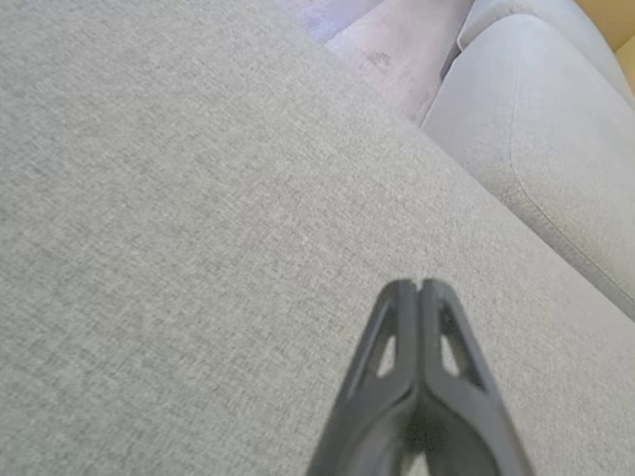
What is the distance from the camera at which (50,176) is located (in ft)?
0.613

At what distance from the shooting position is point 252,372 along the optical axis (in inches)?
7.16

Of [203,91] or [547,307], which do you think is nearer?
[203,91]

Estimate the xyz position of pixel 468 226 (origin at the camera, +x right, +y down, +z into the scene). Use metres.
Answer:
(0.086, -0.007, 0.335)

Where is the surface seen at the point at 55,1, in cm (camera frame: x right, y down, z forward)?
(-9.8, -9.0, 24.4)

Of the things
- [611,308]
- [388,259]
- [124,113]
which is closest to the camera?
[124,113]

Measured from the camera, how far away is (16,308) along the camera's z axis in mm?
156

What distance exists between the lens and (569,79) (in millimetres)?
1045

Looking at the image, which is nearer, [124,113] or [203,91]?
[124,113]

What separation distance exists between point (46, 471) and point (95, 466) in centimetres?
1.0

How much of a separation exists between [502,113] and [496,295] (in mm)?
531

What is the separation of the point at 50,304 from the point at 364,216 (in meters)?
0.141

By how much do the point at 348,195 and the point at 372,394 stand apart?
20.0cm

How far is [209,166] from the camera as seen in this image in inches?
9.04

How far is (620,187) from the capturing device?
2.394 feet

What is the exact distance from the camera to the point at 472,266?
302 millimetres

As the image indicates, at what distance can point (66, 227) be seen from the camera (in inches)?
7.02

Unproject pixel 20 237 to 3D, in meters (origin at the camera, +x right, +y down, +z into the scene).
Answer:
(-0.077, 0.000, 0.169)

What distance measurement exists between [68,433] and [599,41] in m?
2.313

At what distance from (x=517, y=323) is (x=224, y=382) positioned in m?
0.171

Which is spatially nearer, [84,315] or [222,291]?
[84,315]

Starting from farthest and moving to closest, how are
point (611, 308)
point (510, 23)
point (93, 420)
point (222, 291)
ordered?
point (510, 23) > point (611, 308) > point (222, 291) > point (93, 420)

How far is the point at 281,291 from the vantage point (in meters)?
0.208
